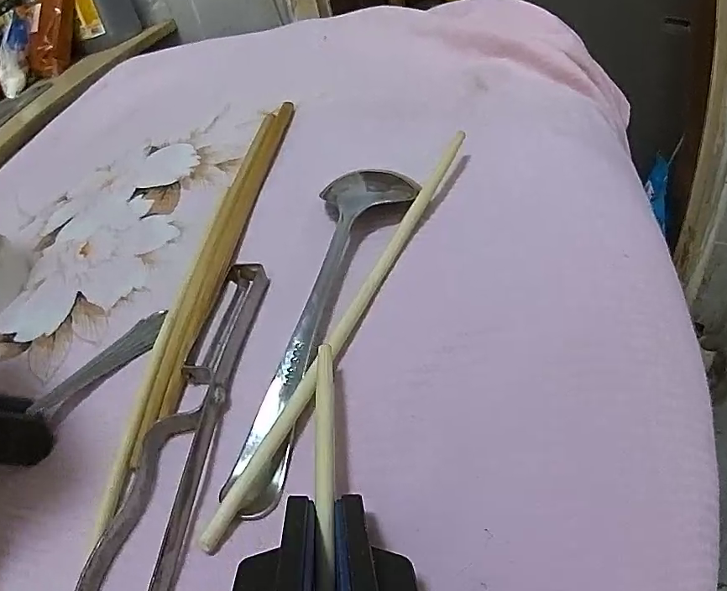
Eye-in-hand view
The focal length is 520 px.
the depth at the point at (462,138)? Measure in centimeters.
22.6 centimeters from the camera.
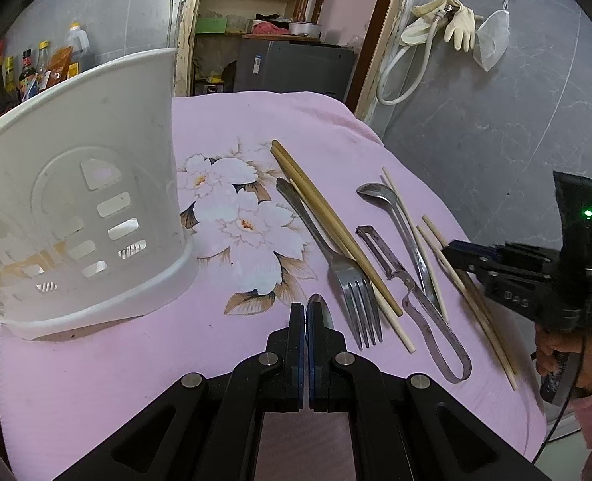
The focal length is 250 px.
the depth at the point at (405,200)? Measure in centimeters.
25.8 centimeters from the camera.
